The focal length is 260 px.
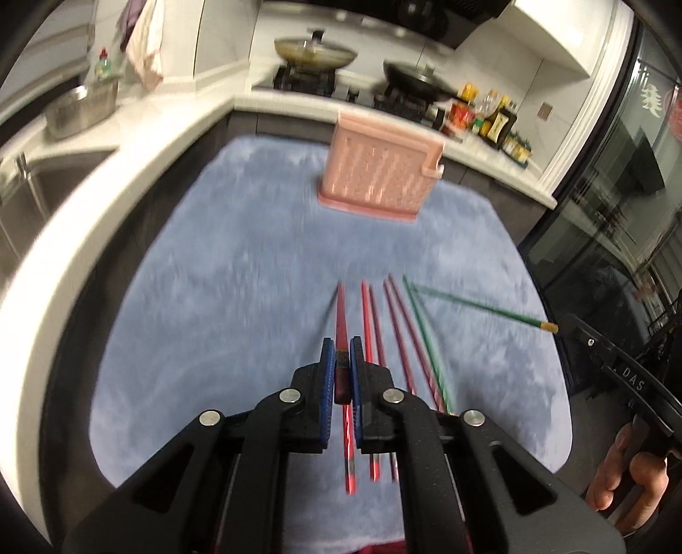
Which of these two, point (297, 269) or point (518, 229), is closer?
point (297, 269)

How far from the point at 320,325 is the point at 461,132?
3.631 feet

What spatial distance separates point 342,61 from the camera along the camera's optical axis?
688 millimetres

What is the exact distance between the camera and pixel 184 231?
319 mm

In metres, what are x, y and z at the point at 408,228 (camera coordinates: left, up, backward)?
(-0.117, 0.085, -0.446)

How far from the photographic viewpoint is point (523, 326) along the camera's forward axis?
0.38 m

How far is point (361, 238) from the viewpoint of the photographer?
39.7 cm

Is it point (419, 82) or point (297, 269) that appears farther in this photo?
point (419, 82)

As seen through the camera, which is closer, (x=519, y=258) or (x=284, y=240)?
(x=284, y=240)

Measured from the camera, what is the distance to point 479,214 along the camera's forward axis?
575 millimetres

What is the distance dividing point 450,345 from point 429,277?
112 mm

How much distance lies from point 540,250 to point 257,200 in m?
1.33

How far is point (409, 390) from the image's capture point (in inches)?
10.41

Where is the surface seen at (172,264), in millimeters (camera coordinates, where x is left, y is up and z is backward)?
(216, 16, -285)

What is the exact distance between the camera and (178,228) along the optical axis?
0.32m

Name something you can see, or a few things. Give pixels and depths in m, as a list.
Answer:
- red chopstick (342, 320): 0.301 m
- green chopstick (426, 341): 0.312 m
- blue-grey mat (213, 298): 0.275 m

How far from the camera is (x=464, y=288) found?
0.39 m

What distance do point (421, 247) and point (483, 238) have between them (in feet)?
0.64
